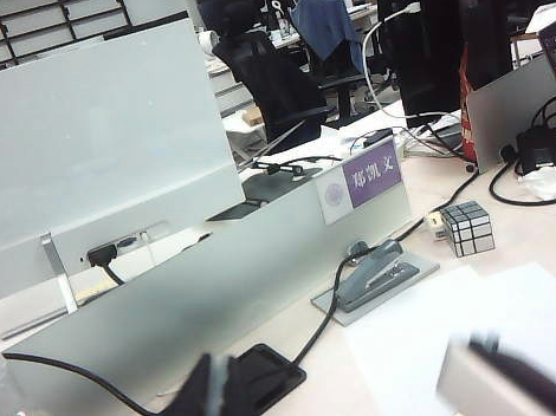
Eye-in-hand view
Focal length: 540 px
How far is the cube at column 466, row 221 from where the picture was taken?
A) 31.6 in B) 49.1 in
A
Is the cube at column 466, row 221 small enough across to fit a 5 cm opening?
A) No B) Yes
A
